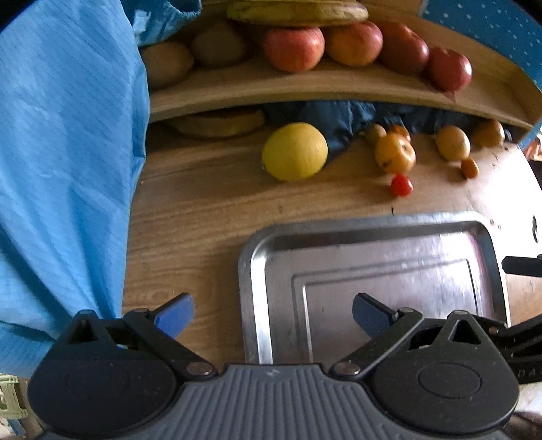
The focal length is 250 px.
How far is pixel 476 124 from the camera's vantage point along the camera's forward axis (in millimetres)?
274

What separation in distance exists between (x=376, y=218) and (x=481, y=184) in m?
0.209

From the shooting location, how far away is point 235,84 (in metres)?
0.216

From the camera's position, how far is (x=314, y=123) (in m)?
0.241

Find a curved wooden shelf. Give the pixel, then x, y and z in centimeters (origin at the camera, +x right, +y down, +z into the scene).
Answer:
(305, 88), at (3.0, -14.2, 21.6)

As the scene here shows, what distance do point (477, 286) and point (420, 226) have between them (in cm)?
10.2

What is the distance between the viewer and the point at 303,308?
197 mm

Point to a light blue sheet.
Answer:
(60, 169)

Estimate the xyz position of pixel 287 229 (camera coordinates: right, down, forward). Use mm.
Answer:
(11, -3, 210)

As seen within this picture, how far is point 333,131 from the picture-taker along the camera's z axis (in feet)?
0.806

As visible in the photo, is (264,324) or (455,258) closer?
(264,324)

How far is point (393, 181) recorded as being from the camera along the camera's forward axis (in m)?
0.239

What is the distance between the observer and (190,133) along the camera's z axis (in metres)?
0.257

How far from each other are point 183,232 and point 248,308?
9.6 centimetres

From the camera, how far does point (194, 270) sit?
0.208 meters

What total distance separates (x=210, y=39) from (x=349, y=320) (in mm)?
298

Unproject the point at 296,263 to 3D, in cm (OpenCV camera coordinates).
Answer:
(1.8, 2.5, 21.2)

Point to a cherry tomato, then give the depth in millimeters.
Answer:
[401,185], 234 millimeters

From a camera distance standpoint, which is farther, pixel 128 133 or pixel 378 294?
pixel 378 294

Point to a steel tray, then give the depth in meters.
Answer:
[338, 230], 0.211 meters

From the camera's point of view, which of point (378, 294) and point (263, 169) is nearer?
point (378, 294)

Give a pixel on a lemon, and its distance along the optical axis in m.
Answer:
[294, 151], 0.209 m

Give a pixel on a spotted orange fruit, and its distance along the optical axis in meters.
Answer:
(394, 152), 0.226 meters
